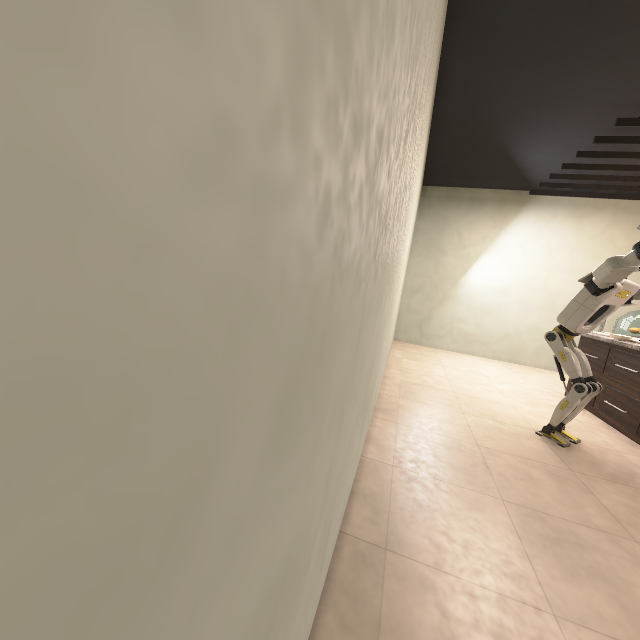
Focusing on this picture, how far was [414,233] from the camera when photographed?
227.48 inches

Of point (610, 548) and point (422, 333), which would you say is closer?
point (610, 548)

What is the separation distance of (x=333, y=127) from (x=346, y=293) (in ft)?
0.823

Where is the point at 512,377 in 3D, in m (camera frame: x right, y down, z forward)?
(2.954, 0.882, 4.393)

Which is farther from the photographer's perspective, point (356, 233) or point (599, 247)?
point (599, 247)

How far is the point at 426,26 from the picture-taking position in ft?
3.123

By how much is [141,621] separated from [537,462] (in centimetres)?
265.5

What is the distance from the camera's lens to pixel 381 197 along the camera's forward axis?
0.671 meters

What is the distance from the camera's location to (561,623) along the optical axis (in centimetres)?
100.3

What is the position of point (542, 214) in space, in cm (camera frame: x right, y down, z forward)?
(398.5, -189.0, 512.8)

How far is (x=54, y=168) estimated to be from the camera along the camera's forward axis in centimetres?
7.8

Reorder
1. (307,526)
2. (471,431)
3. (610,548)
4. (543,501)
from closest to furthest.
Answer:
(307,526), (610,548), (543,501), (471,431)

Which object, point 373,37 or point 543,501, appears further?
point 543,501

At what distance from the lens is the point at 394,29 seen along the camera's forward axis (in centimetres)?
47.1

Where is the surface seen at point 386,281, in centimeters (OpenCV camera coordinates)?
(29.6, -17.2, 127.6)

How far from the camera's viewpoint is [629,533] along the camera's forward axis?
148.2 centimetres

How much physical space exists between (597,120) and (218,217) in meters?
4.699

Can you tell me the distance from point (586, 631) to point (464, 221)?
18.725ft

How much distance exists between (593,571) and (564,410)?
1.421 metres

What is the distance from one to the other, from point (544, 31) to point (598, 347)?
315.1cm

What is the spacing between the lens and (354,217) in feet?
1.437

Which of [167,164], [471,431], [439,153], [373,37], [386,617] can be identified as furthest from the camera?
[439,153]

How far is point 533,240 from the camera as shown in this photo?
17.074 ft
